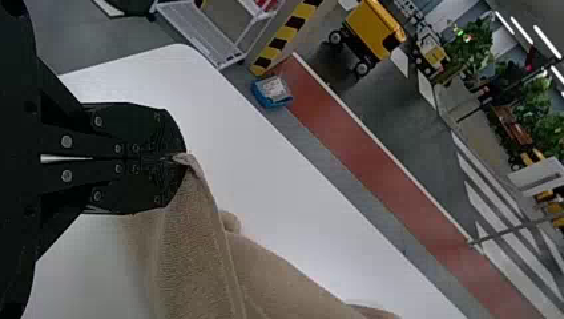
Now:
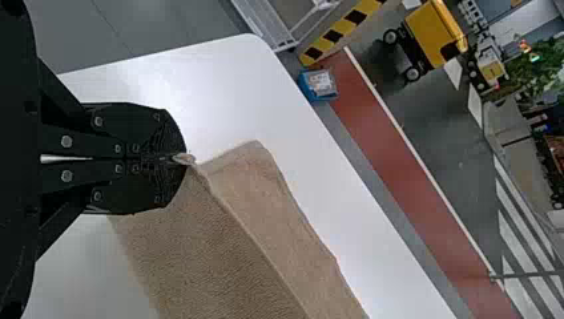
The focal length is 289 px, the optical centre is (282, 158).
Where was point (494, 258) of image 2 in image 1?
[468, 225]
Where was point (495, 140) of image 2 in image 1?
[449, 117]
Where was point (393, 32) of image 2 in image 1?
[336, 33]
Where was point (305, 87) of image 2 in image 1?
[260, 95]
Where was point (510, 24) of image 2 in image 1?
[441, 12]
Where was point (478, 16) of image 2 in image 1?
[413, 9]
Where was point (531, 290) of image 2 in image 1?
[505, 246]
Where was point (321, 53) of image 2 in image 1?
[270, 62]
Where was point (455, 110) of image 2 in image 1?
[408, 97]
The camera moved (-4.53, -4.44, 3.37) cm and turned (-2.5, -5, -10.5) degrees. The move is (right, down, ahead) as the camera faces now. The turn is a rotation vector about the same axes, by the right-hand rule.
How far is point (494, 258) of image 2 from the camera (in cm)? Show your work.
Same point in image 1: (468, 225)
Lens distortion: small
With the camera's turn undone = (468, 225) rotated by (2.5, 5, 10.5) degrees = (488, 252)
Parallax in x = 488 - 494 = -6 px, too small to triangulate
Estimated depth: about 321.7 cm
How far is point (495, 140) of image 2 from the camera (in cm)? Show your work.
Same point in image 1: (449, 117)
Lens distortion: small
With the camera's turn undone = (449, 117) rotated by (2.5, 5, 10.5) degrees = (492, 137)
Parallax in x = 492 - 495 = -3 px, too small to triangulate
Estimated depth: about 583.4 cm
